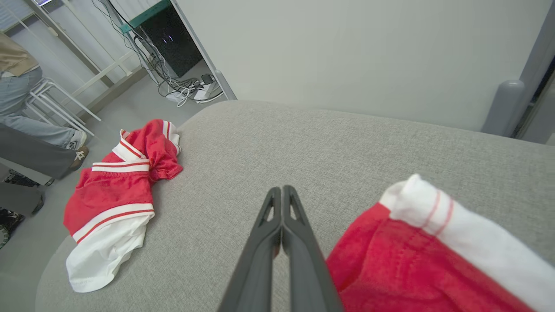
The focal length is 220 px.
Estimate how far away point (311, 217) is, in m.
0.214
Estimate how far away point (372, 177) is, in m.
0.230
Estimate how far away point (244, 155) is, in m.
0.320
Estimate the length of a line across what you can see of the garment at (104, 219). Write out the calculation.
Real size ≈ 25.9 cm
Edges: (71, 284), (158, 119)
Size in pixels = √((158 - 71)² + (284 - 119)²) = 187 px
